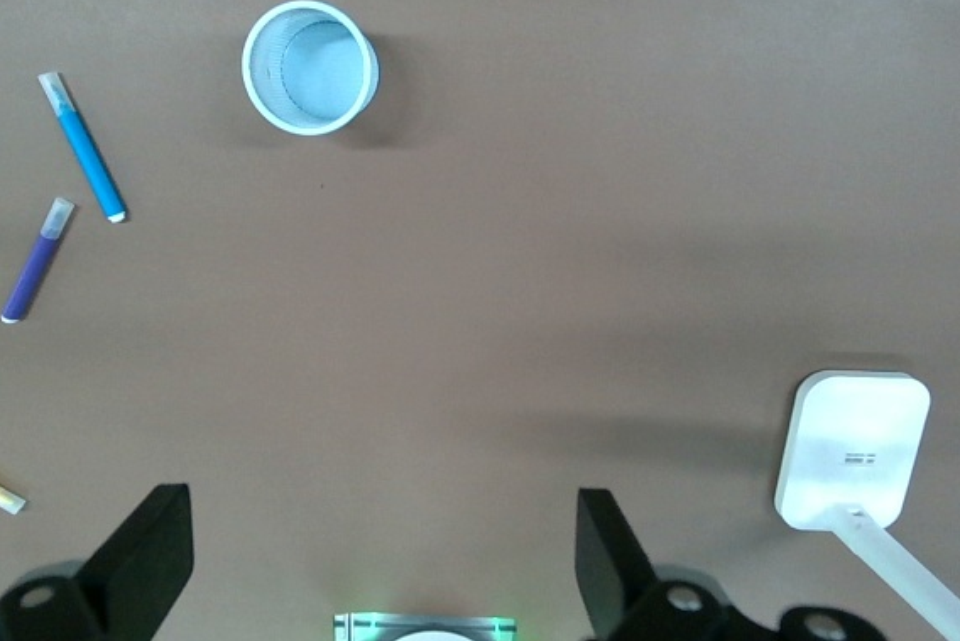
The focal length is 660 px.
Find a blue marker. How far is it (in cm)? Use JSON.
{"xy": [61, 102], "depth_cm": 54.7}
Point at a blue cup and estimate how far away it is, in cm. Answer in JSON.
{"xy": [308, 60], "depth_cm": 53.7}
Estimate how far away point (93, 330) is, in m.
0.61
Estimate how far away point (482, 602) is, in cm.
68.8
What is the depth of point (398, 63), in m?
0.54
